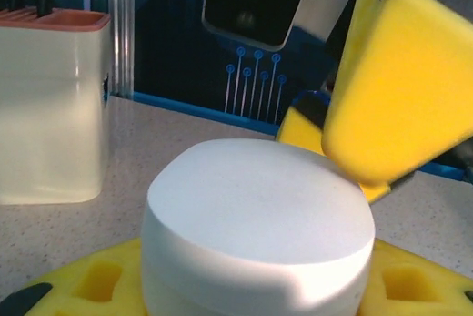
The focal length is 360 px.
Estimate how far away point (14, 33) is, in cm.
32.0
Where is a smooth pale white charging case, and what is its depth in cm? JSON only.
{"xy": [257, 234], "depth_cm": 4.9}
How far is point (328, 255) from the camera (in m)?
0.05
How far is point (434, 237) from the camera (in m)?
0.43
